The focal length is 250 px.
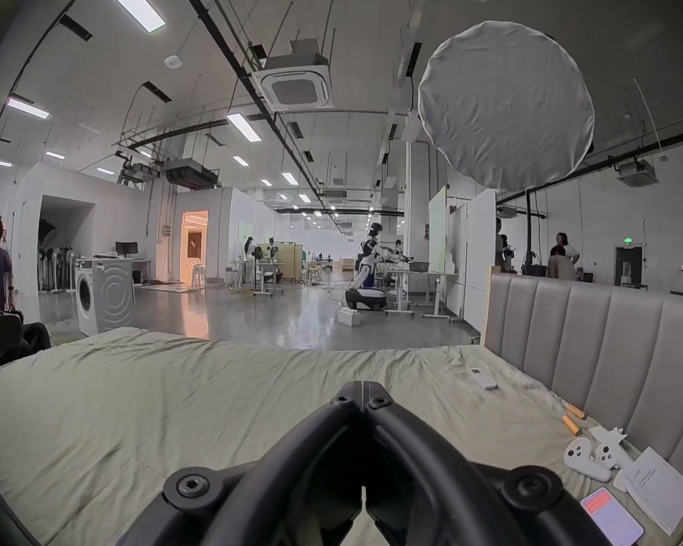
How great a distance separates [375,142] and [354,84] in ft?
7.582

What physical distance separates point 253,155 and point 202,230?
283.3cm

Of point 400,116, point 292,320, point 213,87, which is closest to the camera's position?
point 292,320

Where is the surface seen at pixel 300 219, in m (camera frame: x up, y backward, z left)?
(1.644, -7.492, 1.271)

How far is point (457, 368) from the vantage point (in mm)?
802

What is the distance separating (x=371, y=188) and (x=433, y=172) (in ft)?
7.663

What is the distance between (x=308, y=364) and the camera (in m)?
0.878

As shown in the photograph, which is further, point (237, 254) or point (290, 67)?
point (237, 254)

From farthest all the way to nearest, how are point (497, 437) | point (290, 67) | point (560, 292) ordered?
1. point (290, 67)
2. point (560, 292)
3. point (497, 437)

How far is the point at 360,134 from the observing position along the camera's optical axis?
258.19 inches

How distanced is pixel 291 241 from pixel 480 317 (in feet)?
19.551

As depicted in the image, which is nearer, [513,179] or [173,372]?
[173,372]

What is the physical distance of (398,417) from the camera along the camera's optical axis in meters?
0.073

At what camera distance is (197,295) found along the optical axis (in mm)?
5059

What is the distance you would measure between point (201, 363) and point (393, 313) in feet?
11.410

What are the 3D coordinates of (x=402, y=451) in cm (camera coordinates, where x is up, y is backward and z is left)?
(-5.4, -6.0, -1.7)

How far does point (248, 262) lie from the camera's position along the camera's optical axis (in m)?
6.553

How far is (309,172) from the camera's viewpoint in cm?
787.4

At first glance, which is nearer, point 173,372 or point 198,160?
point 173,372

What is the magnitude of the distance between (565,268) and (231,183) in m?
8.755

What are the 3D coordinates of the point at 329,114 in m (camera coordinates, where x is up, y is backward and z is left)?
(4.356, -5.902, 0.399)

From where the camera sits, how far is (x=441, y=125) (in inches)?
39.69

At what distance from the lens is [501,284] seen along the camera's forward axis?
892 mm
